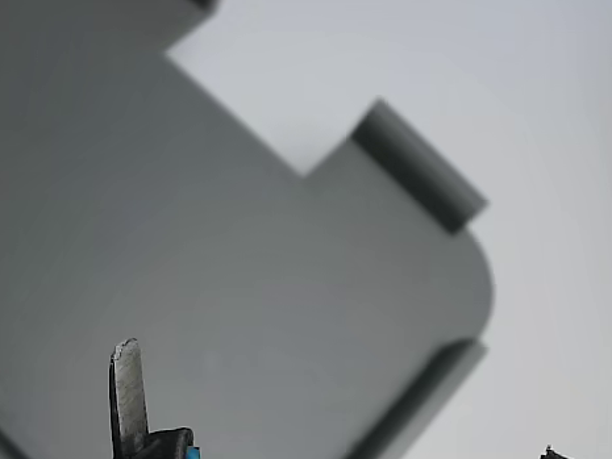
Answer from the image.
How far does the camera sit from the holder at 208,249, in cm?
30.7
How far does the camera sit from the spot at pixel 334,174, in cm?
33.2
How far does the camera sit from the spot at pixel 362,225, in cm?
32.7
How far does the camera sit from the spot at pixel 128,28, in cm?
33.1
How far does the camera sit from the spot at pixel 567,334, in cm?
39.4
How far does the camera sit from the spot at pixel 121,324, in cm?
28.8
